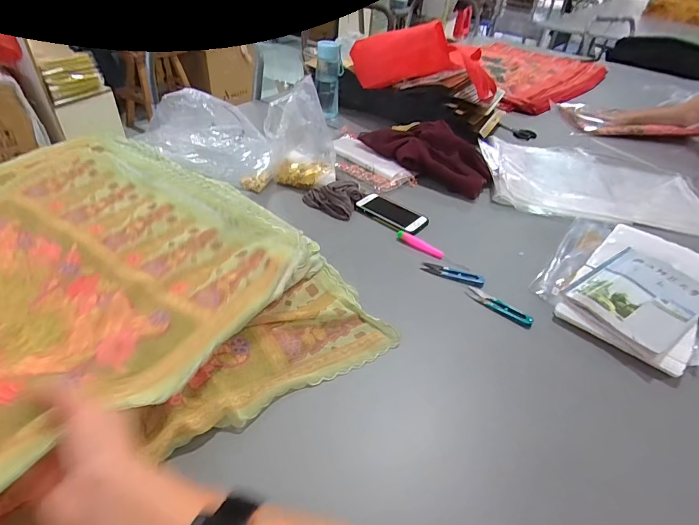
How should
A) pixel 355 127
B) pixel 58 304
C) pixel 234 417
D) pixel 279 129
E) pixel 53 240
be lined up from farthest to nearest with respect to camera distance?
pixel 355 127
pixel 279 129
pixel 53 240
pixel 58 304
pixel 234 417

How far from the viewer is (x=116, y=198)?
66.8 cm

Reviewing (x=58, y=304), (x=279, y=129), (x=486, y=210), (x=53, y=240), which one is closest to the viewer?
(x=58, y=304)

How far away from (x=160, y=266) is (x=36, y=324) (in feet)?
0.492

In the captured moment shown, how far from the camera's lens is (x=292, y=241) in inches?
22.79

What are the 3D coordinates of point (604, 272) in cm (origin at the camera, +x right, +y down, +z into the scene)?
(40.2, 1.6, 62.7)

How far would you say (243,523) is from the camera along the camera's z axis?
0.859ft

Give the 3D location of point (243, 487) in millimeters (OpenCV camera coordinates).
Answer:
(-173, 369, 650)

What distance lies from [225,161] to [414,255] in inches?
17.53

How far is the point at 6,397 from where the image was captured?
0.314m

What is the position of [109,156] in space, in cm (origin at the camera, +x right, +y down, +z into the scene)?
(-45.0, -19.9, 74.3)

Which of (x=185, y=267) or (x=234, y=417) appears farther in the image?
(x=185, y=267)

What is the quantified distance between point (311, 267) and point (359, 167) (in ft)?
1.230

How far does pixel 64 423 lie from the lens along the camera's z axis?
12.25 inches

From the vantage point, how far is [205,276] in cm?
54.0

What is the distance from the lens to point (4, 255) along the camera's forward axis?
1.777ft

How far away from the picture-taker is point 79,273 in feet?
1.728

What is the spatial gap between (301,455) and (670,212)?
0.955 metres

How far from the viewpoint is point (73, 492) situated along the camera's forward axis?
0.280 metres

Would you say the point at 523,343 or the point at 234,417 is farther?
the point at 523,343

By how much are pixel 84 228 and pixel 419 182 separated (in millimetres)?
628

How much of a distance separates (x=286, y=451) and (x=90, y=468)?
434 mm

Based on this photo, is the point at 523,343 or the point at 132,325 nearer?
the point at 132,325
